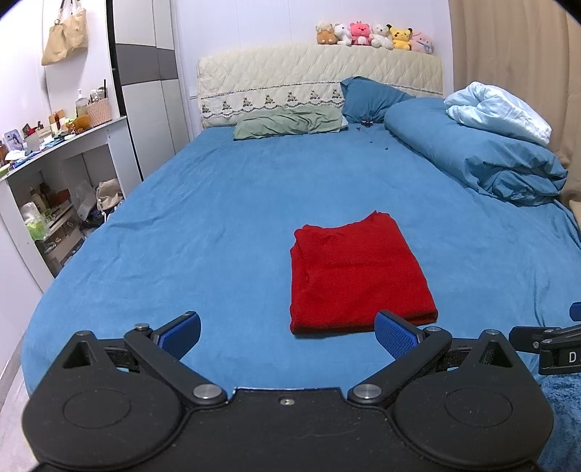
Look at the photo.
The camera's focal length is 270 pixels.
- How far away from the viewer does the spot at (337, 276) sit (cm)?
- The depth is 43cm.
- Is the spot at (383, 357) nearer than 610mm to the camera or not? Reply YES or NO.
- YES
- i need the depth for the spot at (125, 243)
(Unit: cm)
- Close to 58cm.
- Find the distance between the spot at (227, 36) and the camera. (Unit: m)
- Its depth is about 1.43m.
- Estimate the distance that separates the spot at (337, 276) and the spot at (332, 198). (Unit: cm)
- Around 32cm.
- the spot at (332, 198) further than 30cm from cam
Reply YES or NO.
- YES
